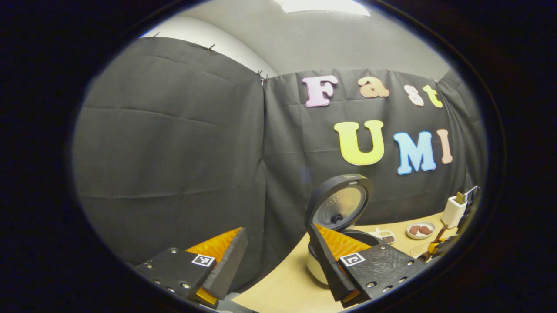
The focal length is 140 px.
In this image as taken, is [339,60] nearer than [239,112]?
No

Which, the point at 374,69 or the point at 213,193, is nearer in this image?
the point at 213,193

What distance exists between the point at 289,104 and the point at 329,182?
0.885 m

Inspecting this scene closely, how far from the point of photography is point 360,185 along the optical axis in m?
0.361

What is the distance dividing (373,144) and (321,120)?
0.409m

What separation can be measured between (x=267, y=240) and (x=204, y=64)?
156.1 centimetres

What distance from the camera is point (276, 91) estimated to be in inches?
44.80

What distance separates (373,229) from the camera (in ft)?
1.793

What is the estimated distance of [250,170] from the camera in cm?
93.1

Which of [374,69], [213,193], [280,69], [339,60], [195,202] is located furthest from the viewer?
[280,69]

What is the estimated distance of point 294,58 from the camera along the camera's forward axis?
2270 millimetres

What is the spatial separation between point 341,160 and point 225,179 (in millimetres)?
723

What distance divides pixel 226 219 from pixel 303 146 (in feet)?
2.381

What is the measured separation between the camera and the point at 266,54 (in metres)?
2.168

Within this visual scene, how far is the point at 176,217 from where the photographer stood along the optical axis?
448 millimetres

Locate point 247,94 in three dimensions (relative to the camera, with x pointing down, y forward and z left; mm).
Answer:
(-579, 1002, 253)

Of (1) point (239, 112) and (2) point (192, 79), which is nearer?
(2) point (192, 79)

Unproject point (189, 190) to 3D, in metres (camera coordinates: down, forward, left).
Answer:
(0.175, 0.549, 0.423)

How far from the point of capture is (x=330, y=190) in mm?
350

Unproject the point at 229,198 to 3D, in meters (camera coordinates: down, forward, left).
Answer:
(0.272, 0.744, 0.284)

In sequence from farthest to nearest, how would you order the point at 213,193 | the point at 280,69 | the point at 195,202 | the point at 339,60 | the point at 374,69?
the point at 280,69
the point at 339,60
the point at 374,69
the point at 213,193
the point at 195,202

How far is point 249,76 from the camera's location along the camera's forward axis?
104.5 centimetres

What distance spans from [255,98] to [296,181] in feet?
2.798
